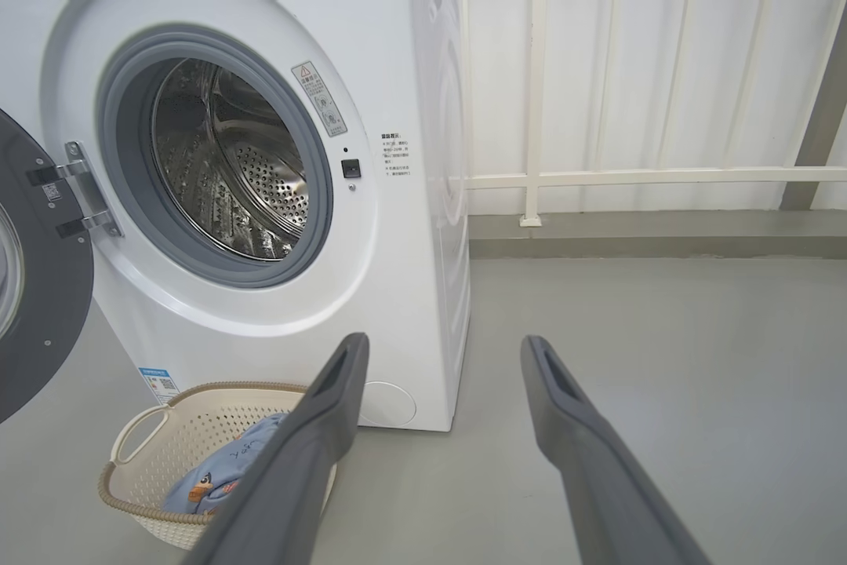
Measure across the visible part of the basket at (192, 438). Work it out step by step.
Actual size ≈ 22.1 cm
Edge pixels: (135, 518), (234, 382)
Size in the image = √((234 − 135)² + (518 − 382)²) = 168 px
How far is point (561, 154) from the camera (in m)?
1.234
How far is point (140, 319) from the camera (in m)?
0.629
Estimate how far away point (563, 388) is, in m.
0.091
